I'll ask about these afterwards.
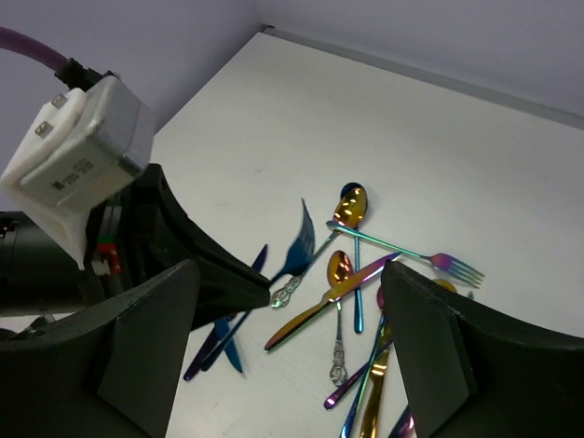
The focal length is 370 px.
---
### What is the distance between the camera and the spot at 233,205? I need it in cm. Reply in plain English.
It's about 61 centimeters away.

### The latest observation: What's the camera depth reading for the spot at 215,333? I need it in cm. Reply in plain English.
That's 50 centimeters.

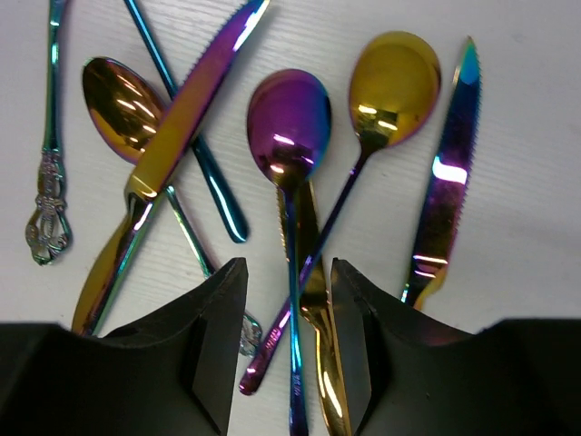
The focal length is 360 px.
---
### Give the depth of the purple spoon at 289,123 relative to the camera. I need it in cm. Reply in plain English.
I'd say 16 centimeters.

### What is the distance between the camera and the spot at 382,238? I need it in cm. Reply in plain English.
The depth is 18 centimeters.

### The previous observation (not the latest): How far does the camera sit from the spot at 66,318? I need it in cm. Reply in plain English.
Looks like 9 centimeters.

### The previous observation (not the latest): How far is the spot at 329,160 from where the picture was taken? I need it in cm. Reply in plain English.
Roughly 59 centimeters from the viewpoint.

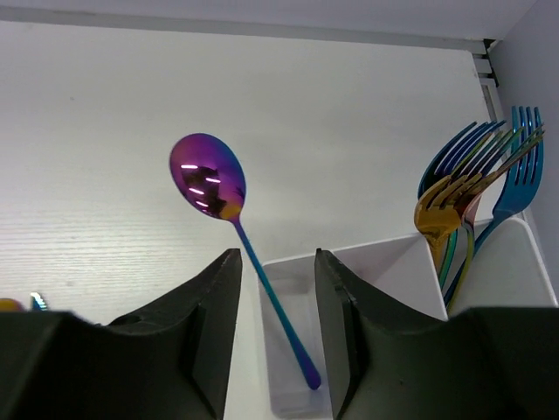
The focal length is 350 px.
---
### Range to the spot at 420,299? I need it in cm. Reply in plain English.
21 centimeters, roughly.

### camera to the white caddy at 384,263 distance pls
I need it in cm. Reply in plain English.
Close to 24 centimeters.

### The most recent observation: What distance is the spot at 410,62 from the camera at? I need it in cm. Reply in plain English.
Roughly 39 centimeters.

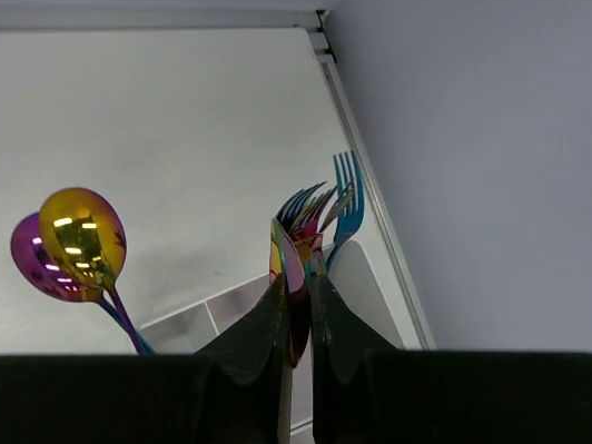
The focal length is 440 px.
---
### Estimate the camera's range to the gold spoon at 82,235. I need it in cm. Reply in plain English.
Depth: 22 centimeters.

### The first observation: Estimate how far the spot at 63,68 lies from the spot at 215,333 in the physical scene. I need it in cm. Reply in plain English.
Around 42 centimeters.

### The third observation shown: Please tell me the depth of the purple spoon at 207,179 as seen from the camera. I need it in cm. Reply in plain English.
That's 19 centimeters.

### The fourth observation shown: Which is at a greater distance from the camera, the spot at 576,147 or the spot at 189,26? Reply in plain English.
The more distant is the spot at 189,26.

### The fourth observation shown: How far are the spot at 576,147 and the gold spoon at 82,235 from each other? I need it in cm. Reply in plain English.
Estimated: 34 centimeters.

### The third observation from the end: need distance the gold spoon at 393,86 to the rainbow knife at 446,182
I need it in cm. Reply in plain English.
Best guess: 5 centimeters.

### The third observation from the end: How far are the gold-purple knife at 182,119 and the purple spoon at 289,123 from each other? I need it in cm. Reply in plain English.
I'd say 5 centimeters.

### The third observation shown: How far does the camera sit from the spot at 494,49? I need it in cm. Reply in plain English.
The spot at 494,49 sits about 43 centimeters away.

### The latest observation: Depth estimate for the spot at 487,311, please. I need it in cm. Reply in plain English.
43 centimeters.

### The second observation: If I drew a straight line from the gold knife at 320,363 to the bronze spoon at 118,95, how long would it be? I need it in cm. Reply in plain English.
Just about 17 centimeters.

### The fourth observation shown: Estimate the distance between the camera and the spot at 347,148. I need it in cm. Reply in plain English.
Maybe 47 centimeters.

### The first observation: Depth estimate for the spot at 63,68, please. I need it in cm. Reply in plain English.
14 centimeters.

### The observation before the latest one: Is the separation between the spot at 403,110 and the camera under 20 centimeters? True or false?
false

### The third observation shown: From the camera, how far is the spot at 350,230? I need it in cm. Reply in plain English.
About 31 centimeters from the camera.

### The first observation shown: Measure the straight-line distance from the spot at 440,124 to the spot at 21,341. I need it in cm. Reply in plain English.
It comes to 59 centimeters.

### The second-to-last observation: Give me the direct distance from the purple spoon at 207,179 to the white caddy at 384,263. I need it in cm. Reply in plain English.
About 13 centimeters.

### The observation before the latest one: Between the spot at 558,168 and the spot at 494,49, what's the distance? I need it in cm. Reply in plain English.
Around 18 centimeters.

